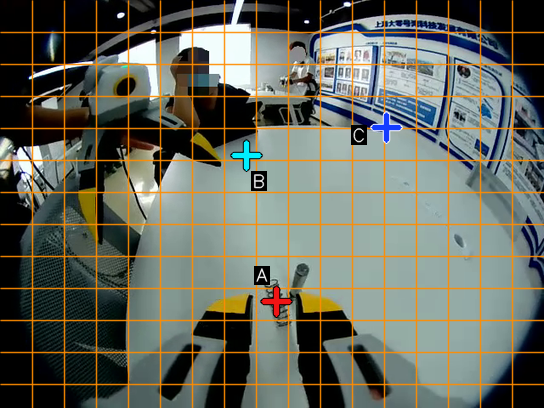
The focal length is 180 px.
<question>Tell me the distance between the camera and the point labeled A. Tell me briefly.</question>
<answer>About 17.1 cm.</answer>
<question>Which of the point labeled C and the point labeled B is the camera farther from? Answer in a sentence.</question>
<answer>The more distant is the point labeled C.</answer>
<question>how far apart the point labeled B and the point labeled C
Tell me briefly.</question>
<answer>Around 252.8 cm.</answer>
